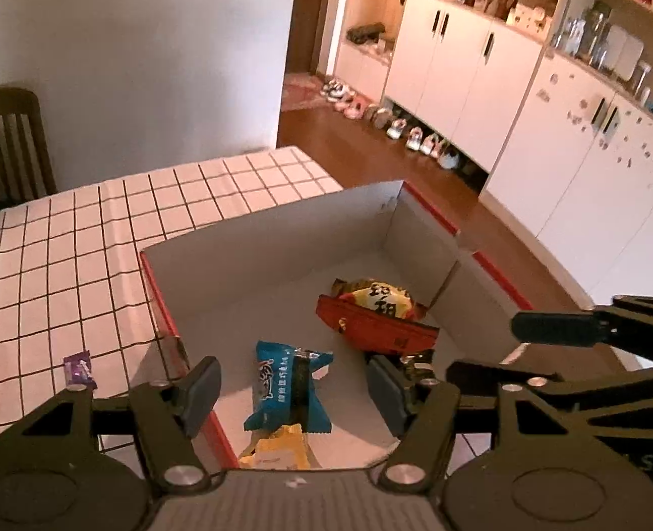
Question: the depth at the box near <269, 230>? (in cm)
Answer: 33.5 centimeters.

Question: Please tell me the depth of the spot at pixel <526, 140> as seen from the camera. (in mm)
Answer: 1617 millimeters.

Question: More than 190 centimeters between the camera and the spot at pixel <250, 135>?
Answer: No.

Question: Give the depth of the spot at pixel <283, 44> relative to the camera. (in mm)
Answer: 1064 millimeters.

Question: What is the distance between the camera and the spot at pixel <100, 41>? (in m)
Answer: 0.747 meters.

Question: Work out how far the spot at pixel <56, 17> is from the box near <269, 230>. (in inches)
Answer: 36.5 inches.

